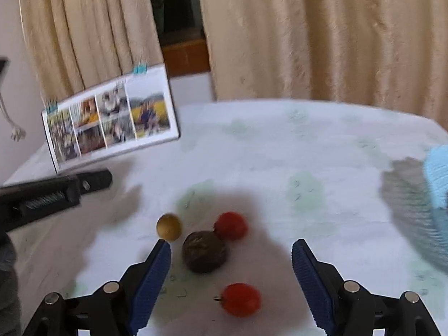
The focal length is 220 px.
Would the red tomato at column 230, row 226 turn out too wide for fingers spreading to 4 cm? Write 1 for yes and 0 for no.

0

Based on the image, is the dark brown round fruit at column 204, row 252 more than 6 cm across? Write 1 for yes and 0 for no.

0

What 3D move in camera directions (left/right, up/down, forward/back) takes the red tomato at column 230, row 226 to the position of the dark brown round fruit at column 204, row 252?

2.1 cm left; 1.8 cm down; 2.1 cm back.

